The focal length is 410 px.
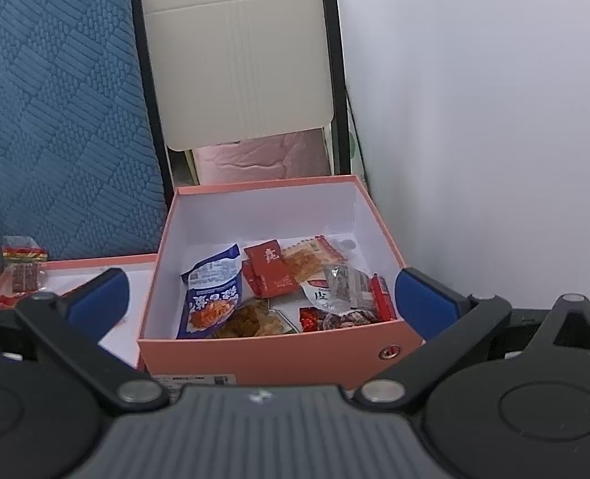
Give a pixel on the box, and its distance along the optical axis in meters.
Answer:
(284,346), 0.394 meters

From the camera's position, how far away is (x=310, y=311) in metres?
0.540

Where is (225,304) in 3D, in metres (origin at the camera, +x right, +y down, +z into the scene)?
(-0.088, 0.086, 0.524)

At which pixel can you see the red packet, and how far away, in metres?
(270, 268), 0.607 metres

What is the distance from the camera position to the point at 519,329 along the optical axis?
3.23 inches

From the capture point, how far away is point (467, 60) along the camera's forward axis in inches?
22.30

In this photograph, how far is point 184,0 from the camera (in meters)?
0.522

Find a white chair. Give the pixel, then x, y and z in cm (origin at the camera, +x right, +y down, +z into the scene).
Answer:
(239, 51), at (-8.4, -28.9, 58.0)

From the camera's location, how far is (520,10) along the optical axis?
0.408 m

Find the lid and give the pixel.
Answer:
(88, 264)

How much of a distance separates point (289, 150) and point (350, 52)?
0.363 meters

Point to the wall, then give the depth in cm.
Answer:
(509, 51), 46.4 cm

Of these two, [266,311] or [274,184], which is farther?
[274,184]

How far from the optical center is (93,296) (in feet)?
0.320

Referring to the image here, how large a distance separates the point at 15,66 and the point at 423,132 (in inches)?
30.03

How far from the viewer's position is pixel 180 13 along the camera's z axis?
530 millimetres

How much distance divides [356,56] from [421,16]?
0.396 metres

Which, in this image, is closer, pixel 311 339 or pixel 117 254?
pixel 311 339

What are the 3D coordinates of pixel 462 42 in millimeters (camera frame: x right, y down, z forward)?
(278, -301, 560)

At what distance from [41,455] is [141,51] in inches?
24.25

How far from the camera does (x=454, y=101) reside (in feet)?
2.090

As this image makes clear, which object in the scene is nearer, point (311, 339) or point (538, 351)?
point (538, 351)

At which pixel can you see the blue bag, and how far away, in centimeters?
(213, 294), 54.4 centimeters
